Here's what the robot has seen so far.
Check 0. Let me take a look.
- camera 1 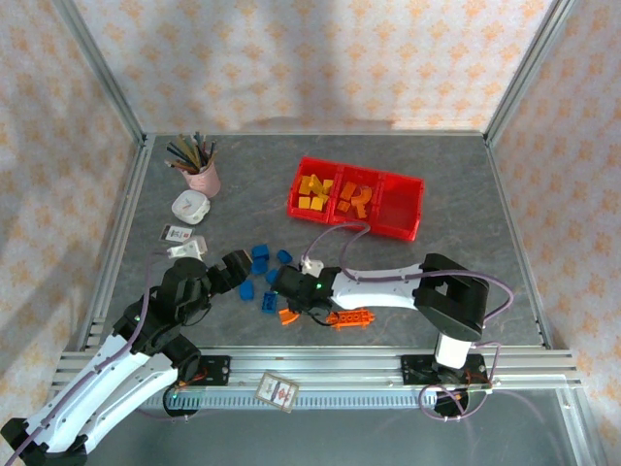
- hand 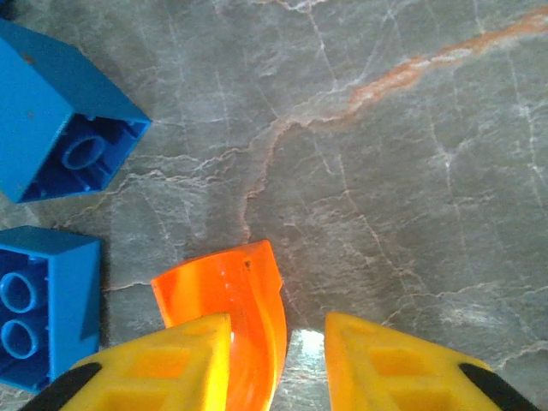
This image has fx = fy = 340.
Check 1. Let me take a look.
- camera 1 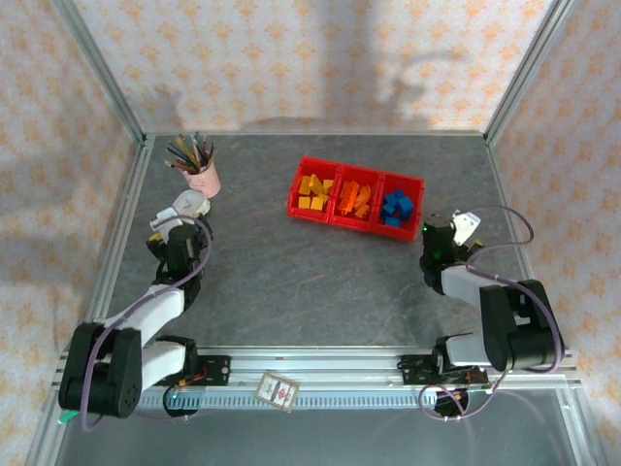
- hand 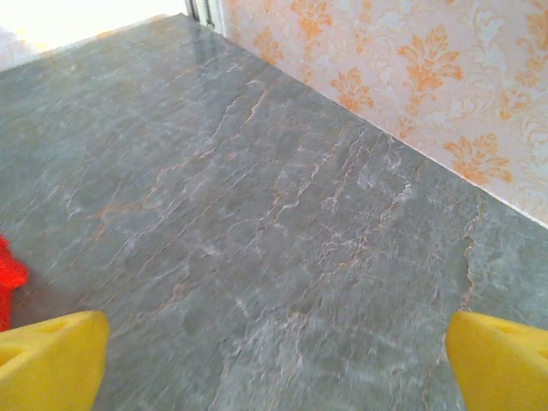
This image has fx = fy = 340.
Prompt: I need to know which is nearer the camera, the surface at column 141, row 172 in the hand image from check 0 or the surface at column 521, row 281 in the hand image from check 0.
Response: surface at column 521, row 281 in the hand image from check 0

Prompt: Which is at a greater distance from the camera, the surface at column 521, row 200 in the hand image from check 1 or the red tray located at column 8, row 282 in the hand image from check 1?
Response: surface at column 521, row 200 in the hand image from check 1

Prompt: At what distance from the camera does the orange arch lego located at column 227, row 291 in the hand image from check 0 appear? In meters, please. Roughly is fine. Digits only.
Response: 0.09

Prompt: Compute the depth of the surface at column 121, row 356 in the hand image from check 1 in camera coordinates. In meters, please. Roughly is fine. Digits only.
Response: 0.17

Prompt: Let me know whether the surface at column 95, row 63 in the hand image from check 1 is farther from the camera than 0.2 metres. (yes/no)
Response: yes

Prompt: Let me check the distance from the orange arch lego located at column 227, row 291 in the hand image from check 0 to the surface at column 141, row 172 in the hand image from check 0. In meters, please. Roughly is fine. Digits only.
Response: 0.05

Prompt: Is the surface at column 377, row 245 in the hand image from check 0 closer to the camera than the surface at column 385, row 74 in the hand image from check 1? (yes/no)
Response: yes

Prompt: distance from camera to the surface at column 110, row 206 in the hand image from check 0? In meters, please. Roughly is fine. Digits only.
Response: 0.12

